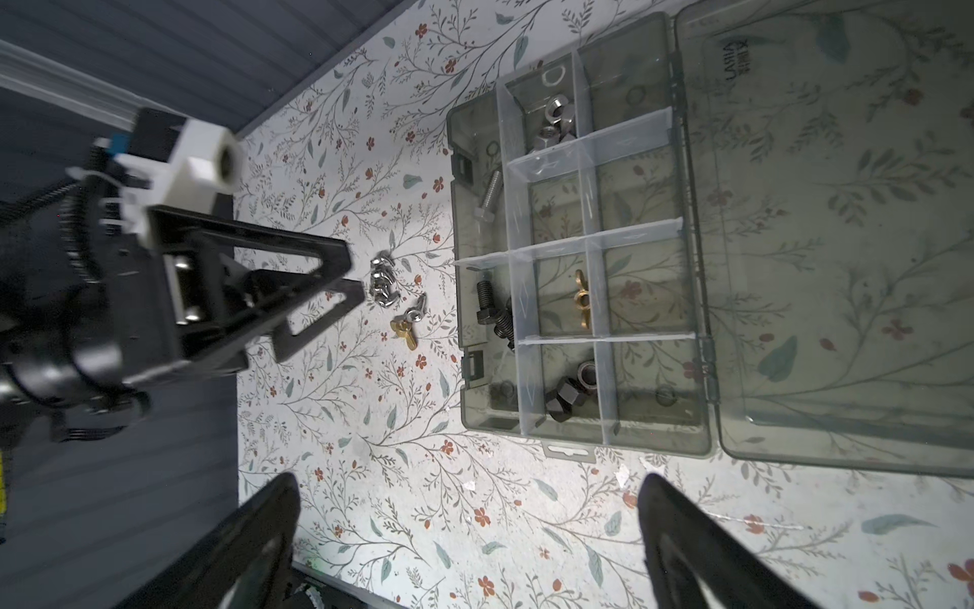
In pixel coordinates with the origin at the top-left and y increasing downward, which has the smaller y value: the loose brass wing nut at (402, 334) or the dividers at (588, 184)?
the dividers
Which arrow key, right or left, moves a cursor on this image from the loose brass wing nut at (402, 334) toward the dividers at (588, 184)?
right
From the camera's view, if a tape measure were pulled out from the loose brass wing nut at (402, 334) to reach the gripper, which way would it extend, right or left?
right
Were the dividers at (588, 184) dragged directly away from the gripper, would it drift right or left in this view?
right
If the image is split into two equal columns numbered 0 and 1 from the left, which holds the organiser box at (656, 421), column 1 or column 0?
column 1
